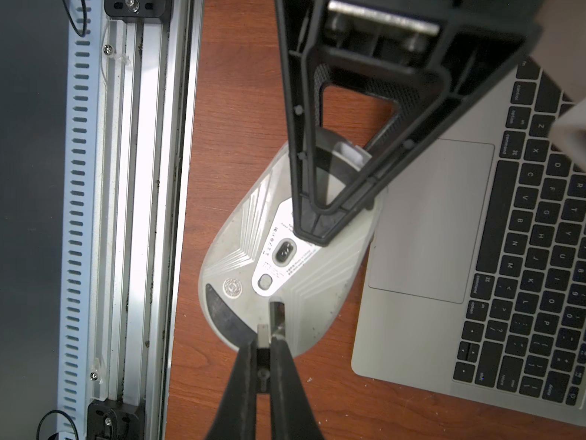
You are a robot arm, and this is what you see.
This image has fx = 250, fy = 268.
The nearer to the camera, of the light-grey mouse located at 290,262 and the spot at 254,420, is the spot at 254,420.
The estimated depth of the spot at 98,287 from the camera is 27cm.
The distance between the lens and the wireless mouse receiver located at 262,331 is 10cm.
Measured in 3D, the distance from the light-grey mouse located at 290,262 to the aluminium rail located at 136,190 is 23cm.
